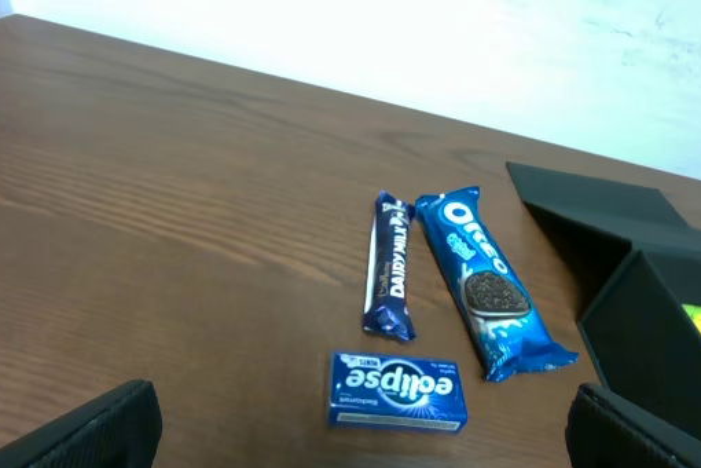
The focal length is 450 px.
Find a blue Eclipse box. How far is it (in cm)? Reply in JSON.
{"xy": [399, 392], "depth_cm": 24.6}
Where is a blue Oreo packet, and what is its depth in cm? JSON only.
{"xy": [517, 350], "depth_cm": 27.0}
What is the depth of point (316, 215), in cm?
38.6
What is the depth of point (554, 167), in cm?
54.5
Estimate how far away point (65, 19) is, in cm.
59.5
